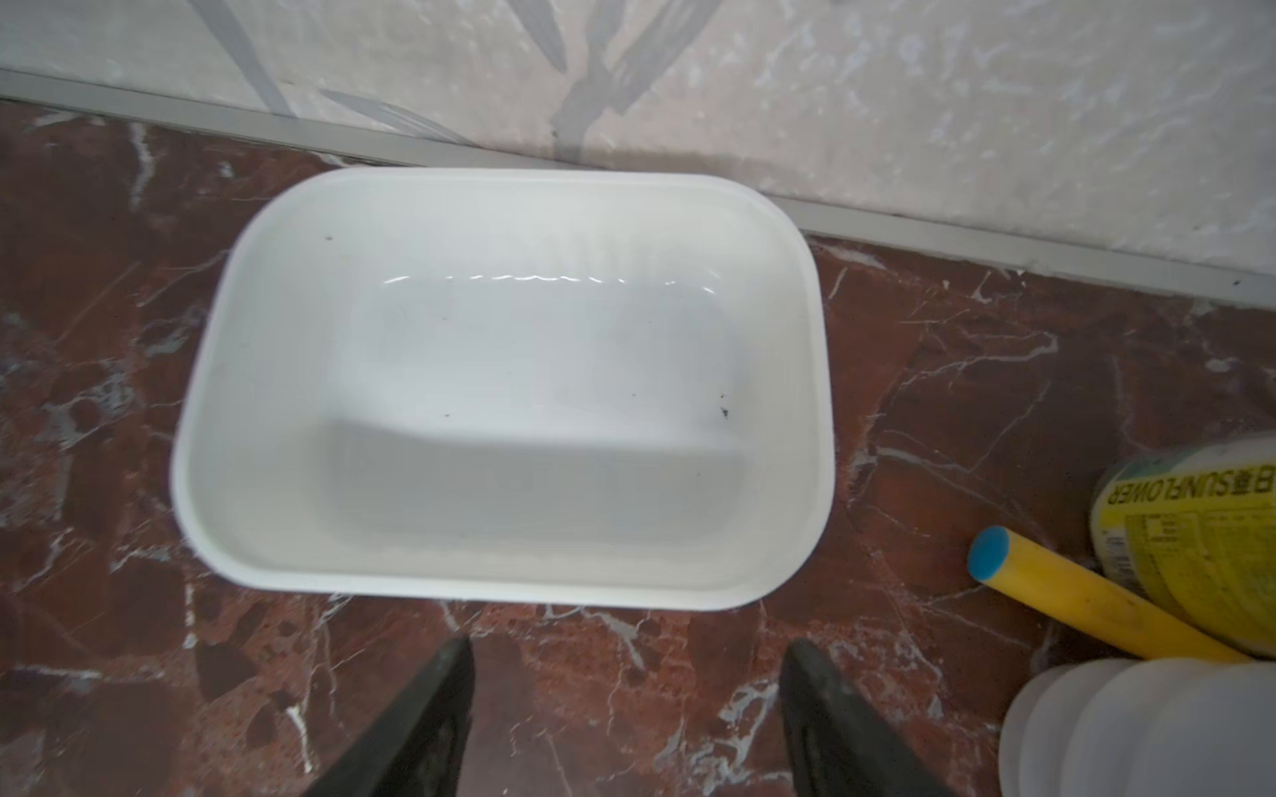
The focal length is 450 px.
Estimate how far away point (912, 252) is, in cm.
25.9
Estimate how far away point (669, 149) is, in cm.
27.9
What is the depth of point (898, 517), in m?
0.221
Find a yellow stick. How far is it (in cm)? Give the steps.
Pixel: (1047, 582)
Edges: (1094, 636), (1119, 586)
Apparent size = sqrt((1119 - 1094)**2 + (636 - 586)**2) = 56 px
Physical size ~ 2.2 cm
Distance from the camera = focal length * physical size / apparent size = 450 * 2.2 / 56 = 17.7 cm
